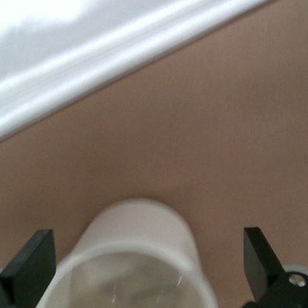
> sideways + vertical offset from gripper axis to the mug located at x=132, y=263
left: 2 cm, down: 6 cm
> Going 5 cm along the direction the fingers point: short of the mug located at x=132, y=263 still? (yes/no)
yes
